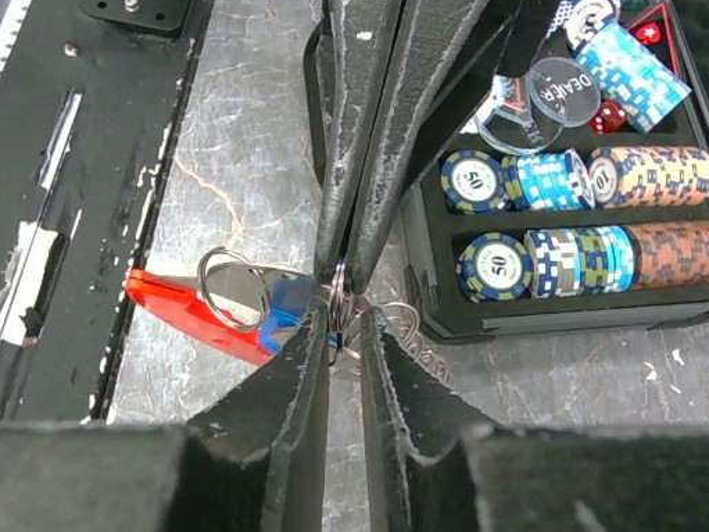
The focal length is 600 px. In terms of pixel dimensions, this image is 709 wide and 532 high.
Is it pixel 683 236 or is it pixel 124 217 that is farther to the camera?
pixel 124 217

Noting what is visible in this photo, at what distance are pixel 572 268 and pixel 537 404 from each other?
9.5cm

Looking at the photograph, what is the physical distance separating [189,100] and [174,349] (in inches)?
6.69

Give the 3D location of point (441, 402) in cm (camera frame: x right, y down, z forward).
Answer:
(1.3, 2.0, 8.8)

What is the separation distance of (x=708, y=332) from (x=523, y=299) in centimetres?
15.8

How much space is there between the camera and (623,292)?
349 millimetres

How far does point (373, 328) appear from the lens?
5.01 inches

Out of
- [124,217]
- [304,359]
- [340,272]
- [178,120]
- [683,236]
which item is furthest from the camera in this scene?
[178,120]

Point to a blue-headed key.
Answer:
(290, 304)

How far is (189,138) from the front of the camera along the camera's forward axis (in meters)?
0.40

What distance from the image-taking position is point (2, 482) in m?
0.03

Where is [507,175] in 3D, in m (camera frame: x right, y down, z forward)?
(0.091, -0.053, 0.355)

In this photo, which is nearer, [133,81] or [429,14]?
[429,14]

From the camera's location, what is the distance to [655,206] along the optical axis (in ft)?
1.21

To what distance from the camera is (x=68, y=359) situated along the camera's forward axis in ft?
1.11

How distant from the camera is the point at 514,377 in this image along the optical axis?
1.235 feet

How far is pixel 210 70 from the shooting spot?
414mm

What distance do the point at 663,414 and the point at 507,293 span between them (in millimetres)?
144
